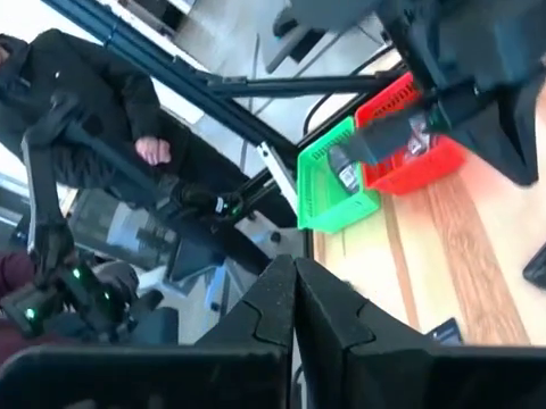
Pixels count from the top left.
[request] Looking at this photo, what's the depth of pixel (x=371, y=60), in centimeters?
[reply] I'd say 67.2 cm.
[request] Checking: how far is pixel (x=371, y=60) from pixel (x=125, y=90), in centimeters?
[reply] Close to 94.0 cm.
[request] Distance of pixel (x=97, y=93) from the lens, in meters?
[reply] It's roughly 1.221 m from the lens.
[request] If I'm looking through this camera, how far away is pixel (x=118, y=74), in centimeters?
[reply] The camera is 127.2 cm from pixel (x=118, y=74).
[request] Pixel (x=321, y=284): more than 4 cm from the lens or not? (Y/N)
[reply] Y
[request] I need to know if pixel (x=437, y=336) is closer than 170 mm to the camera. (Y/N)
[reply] N
